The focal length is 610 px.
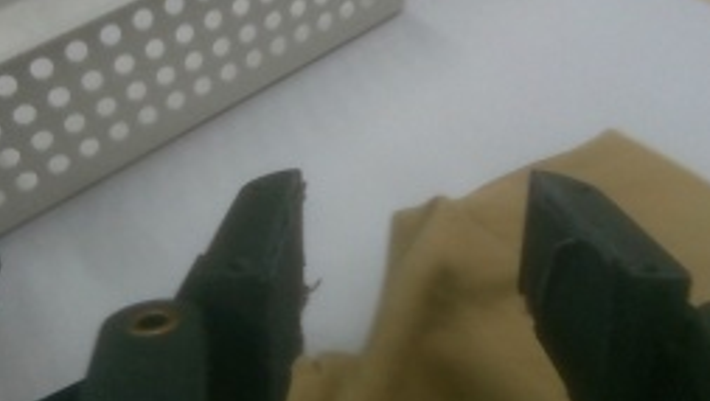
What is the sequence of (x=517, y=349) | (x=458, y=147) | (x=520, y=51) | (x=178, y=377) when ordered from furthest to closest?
(x=520, y=51), (x=458, y=147), (x=517, y=349), (x=178, y=377)

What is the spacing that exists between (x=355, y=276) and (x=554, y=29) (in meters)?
0.189

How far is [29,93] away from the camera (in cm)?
24.3

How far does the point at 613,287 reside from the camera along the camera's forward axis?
7.2cm

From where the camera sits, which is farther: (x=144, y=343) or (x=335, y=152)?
(x=335, y=152)

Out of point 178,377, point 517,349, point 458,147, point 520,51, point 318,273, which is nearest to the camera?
point 178,377

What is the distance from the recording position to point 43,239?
0.899 ft

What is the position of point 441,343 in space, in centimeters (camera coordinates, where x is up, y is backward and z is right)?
(-5.2, -22.6, 3.2)

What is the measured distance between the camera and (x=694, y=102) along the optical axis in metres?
0.292

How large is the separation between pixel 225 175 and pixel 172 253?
0.153ft

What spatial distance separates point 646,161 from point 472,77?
0.095m

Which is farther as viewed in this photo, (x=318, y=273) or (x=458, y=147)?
(x=458, y=147)

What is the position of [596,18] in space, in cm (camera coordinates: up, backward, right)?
(10.3, -33.9, 13.6)

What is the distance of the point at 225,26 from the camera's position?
282 mm

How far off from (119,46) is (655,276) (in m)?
0.240

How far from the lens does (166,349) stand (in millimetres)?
66

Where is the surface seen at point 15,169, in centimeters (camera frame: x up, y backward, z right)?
(1.3, -25.9, -14.5)

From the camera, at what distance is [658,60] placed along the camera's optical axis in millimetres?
313

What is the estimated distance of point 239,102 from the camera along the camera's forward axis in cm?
31.9

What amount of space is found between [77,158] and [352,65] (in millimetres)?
147

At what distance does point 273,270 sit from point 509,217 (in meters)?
0.197

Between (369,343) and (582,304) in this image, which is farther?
(369,343)

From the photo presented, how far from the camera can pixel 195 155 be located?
29.8 centimetres
